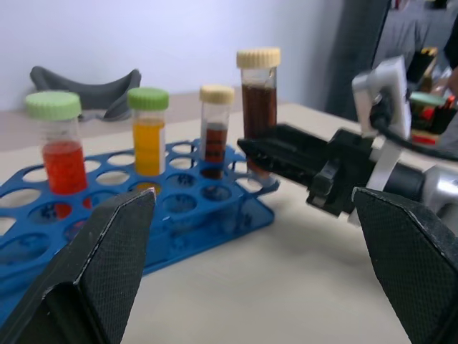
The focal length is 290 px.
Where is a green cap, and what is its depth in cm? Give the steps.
Position in the image: (142, 98)
Edges: (127, 99), (168, 99)
Span in the image = 168 − 127 = 41 px
Actual span ≈ 3.3 cm
Depth = focal length × actual span ÷ span in the image = 290 × 3.3 ÷ 41 = 23.3 cm
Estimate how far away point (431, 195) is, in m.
0.194
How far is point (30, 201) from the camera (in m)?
0.246
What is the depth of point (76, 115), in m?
0.212
